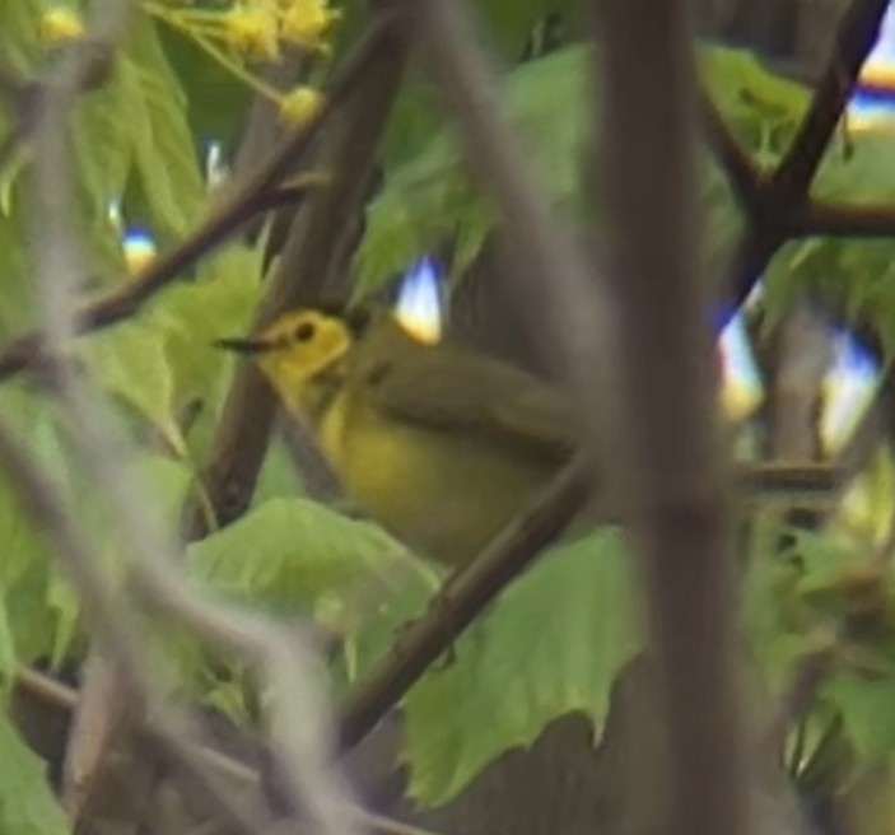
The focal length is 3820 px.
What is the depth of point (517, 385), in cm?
76.8
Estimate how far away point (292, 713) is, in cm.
41.3
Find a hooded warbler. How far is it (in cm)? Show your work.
Pixel: (442, 430)
Edge pixels: (218, 344), (824, 507)
Size in the image = √((824 − 218)² + (507 − 344)²) = 628 px
True size ≈ 12.8 cm
Depth = focal length × true size / size in the image = 3820 × 12.8 / 628 = 77.9 cm
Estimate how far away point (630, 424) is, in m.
0.339
